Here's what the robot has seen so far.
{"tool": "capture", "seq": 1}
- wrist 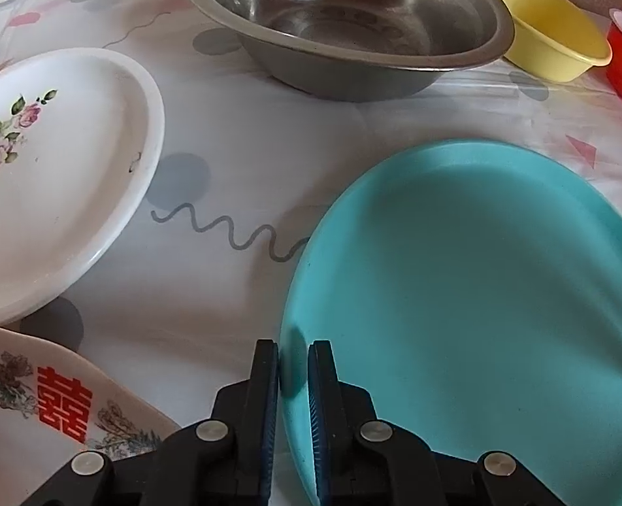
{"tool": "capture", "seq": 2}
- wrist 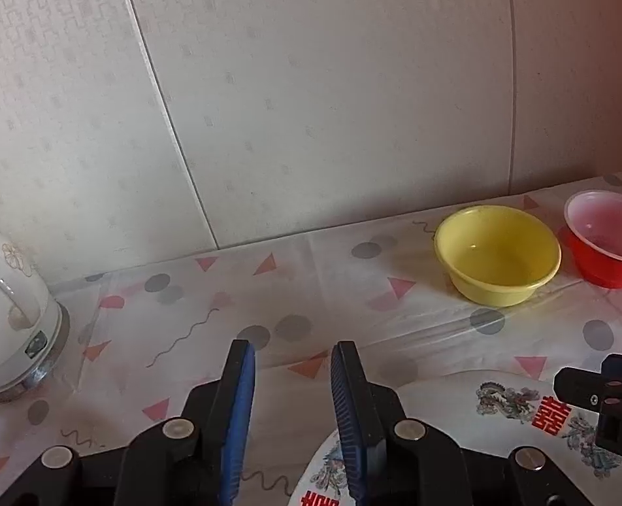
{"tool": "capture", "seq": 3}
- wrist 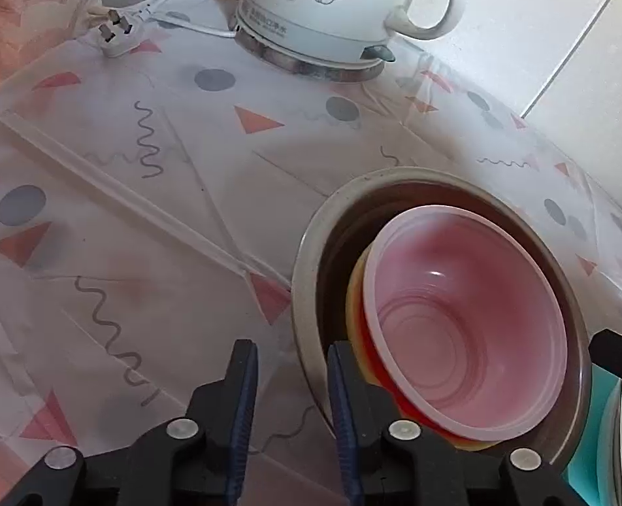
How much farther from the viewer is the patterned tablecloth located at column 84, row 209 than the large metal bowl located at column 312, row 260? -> approximately 1.3 inches
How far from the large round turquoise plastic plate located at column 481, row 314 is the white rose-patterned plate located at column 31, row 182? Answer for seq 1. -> approximately 8.4 inches
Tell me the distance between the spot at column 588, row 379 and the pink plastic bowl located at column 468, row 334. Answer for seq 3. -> approximately 3.1 inches
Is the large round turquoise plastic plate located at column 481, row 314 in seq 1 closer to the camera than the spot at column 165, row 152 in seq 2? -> yes
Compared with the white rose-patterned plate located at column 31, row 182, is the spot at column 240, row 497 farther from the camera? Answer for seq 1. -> no
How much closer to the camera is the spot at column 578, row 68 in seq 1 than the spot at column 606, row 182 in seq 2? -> 8.8 inches
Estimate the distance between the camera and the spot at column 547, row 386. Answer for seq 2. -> approximately 8.1 inches
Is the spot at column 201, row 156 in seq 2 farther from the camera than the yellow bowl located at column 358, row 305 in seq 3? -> yes
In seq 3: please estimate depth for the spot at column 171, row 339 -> approximately 6.9 inches
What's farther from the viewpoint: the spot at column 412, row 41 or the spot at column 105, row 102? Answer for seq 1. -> the spot at column 412, row 41
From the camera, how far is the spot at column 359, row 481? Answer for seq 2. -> approximately 2.7 inches
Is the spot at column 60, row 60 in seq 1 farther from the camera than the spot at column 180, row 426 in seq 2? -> yes
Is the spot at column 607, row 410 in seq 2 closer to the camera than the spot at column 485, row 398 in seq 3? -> yes
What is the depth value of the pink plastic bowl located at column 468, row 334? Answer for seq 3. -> approximately 8.4 inches
